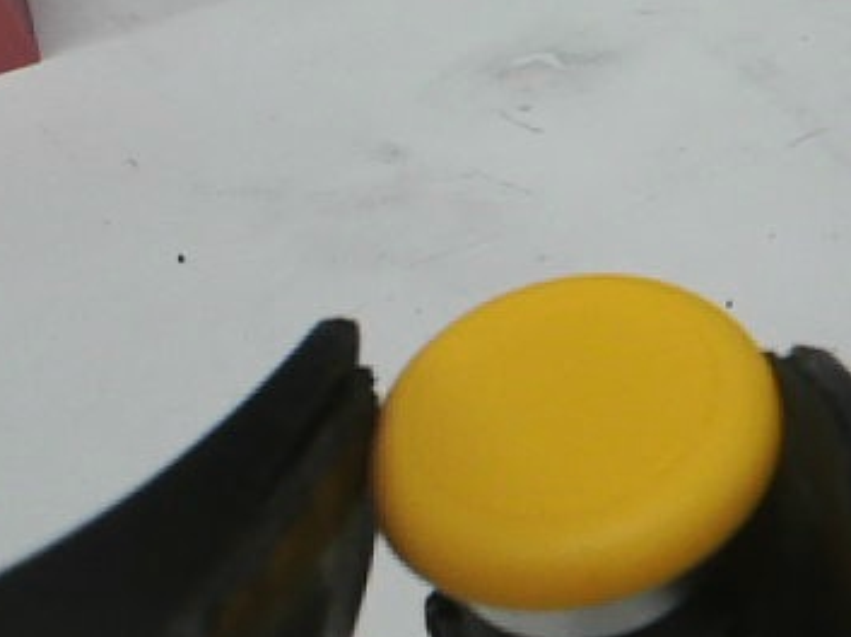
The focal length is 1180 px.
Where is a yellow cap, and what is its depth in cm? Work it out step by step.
Position in the image: (579, 440)
Edge pixels: (373, 487), (778, 397)
Span in pixels = √((778 - 373)² + (487 - 397)²) = 415 px
Actual span ≈ 3.8 cm
Depth = focal length × actual span / span in pixels = 1180 × 3.8 / 415 = 10.8 cm
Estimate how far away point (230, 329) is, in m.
0.228
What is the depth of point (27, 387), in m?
0.220
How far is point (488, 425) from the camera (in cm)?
10.9
